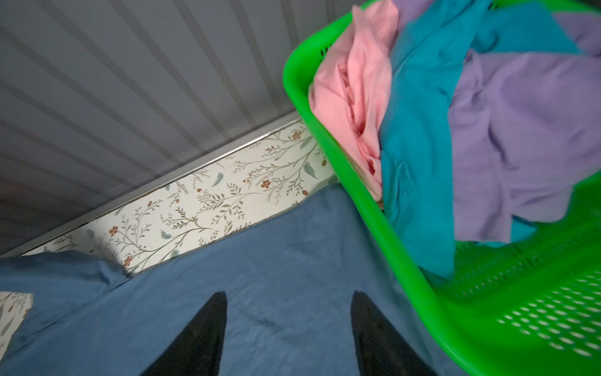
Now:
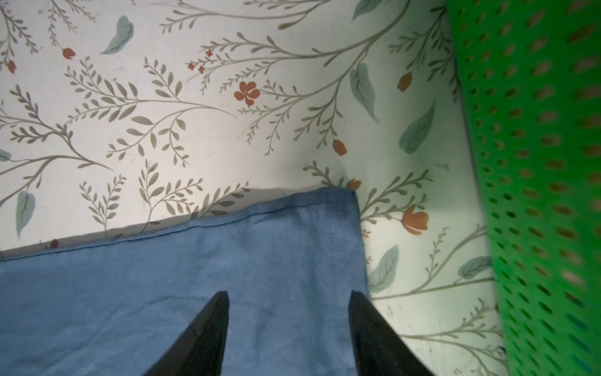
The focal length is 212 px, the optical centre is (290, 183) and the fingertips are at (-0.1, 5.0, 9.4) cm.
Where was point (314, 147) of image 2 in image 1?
[295, 195]
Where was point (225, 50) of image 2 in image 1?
[256, 172]
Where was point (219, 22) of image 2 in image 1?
[253, 164]
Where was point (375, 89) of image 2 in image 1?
[314, 168]
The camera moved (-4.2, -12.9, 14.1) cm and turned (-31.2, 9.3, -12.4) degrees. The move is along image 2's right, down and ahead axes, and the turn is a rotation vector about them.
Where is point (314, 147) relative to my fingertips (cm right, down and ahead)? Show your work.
Match in image 1: (295, 195)
Lens distortion: small
Without the rotation = (295, 195) rotated by (31.2, -9.3, 12.4) degrees = (269, 67)
Disparity in y = 67 - 147 = -80 px
Pixels from centre = 67 - 183 = -116 px
Depth = (focal length * move down - pixels from centre * move ahead) / disparity = (212 * (-12.9) - (-116) * 14.1) / (-80) = (-2734.8 - (-1635.6)) / (-80) = -1099.2 / (-80) = 13.7 cm
Right of the camera = (x - centre x) * depth / focal length = (314 - 290) * 13.7 / 212 = 1.6 cm
Down from the camera = (y - centre y) * depth / focal length = (147 - 183) * 13.7 / 212 = -2.3 cm
Offset = (right, down, depth) - fingertips = (1.6, -2.3, 13.7) - (-0.1, 5.0, 9.4) = (1.7, -7.3, 4.3) cm
Would the fingertips close on that exact spot? no
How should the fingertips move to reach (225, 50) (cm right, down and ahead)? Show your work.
Match in image 1: (256, 172)
Lens distortion: small, but non-square pixels can throw off triangulation
Estimated depth ≈ 13.2 cm
Right of the camera ≈ -4.1 cm
Down from the camera ≈ -7.7 cm
Offset = (right, down, depth) - fingertips = (-4.1, -7.7, 13.2) - (-0.1, 5.0, 9.4) = (-4.0, -12.7, 3.8) cm
Would the fingertips close on that exact spot? no
